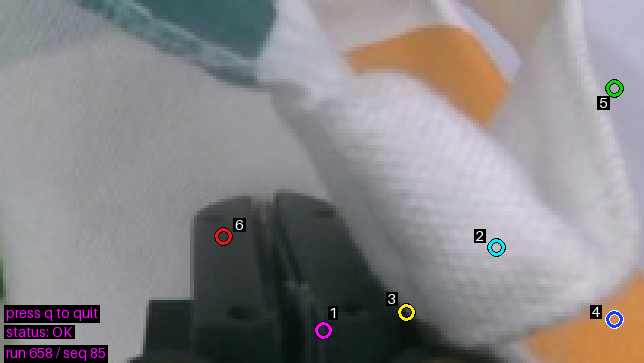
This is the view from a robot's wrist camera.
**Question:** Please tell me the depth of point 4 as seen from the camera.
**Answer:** 15.6 cm

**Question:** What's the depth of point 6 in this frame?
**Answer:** 9.4 cm

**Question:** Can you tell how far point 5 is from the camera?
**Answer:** 23.0 cm

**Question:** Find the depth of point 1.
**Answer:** 7.7 cm

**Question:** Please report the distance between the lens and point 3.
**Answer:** 8.1 cm

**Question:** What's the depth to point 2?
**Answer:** 7.7 cm

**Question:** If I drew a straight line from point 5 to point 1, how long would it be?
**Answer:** 17.8 cm

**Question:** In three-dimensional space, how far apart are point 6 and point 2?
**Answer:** 3.4 cm

